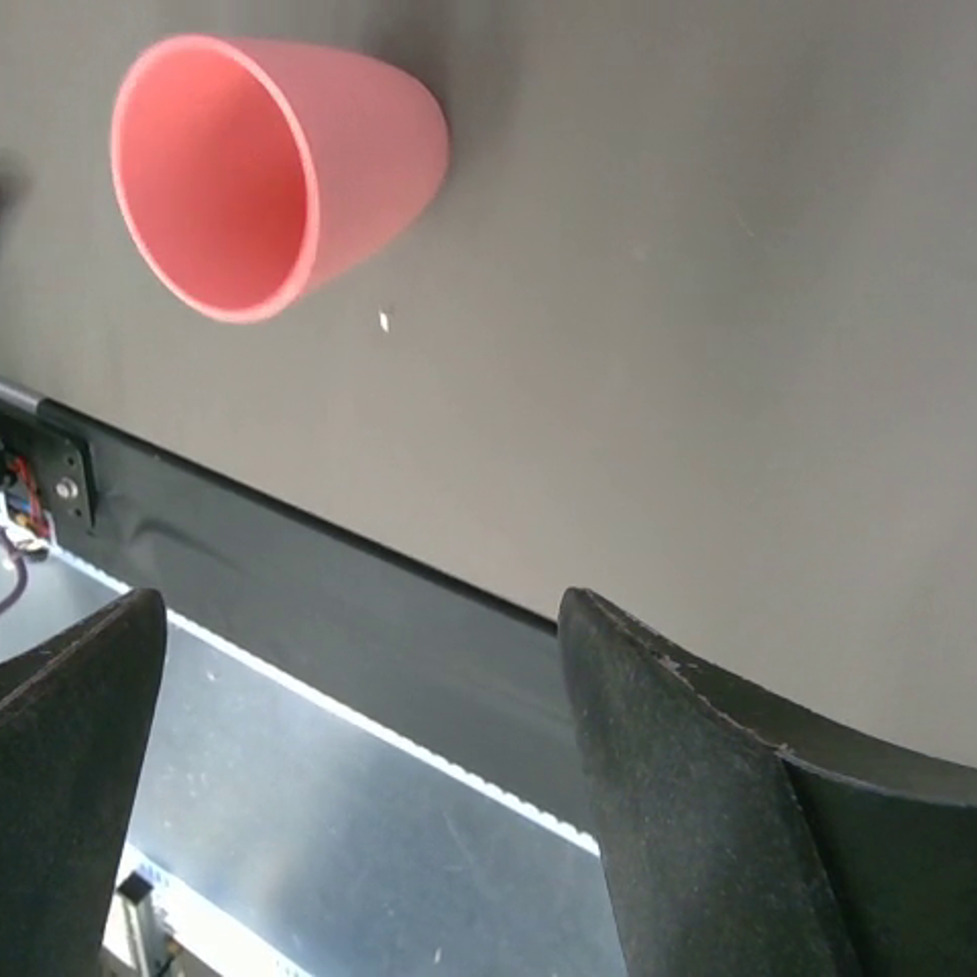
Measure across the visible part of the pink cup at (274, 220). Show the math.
True size ≈ 7.5 cm
Opposite edges: (267, 316), (287, 44)
Size in pixels = √((287 - 267)² + (316 - 44)²) = 273 px
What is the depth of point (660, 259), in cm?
27.3
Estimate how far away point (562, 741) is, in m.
0.398
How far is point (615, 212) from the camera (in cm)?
27.4
